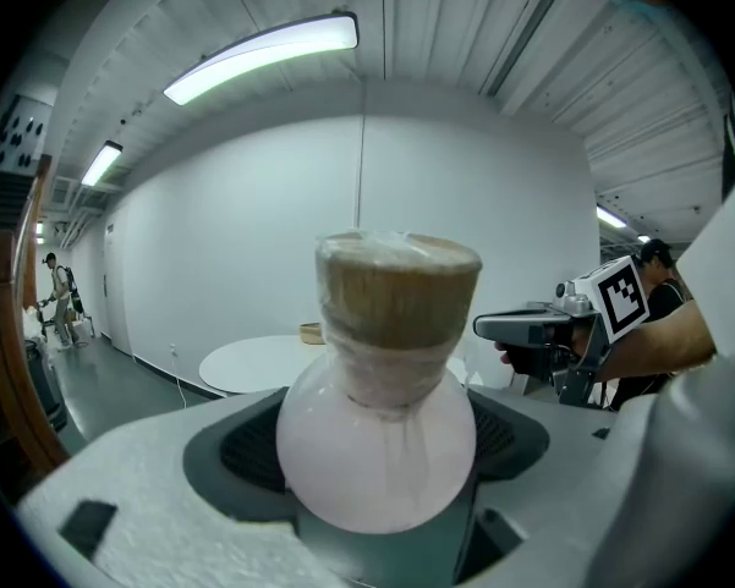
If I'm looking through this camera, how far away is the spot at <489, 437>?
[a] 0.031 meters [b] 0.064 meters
[b] 0.064 meters
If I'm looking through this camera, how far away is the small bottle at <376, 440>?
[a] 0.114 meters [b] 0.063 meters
[b] 0.063 meters
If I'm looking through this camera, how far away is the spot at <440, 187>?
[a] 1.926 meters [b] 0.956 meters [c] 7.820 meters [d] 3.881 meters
[b] 0.956 meters
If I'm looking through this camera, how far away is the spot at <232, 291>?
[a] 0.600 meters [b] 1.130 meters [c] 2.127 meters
[b] 1.130 meters
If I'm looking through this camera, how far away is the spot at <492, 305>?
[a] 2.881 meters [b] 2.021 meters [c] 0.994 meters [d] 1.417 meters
[c] 0.994 meters
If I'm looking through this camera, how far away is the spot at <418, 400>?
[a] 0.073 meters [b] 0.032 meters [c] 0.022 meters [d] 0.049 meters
[a] 0.073 meters
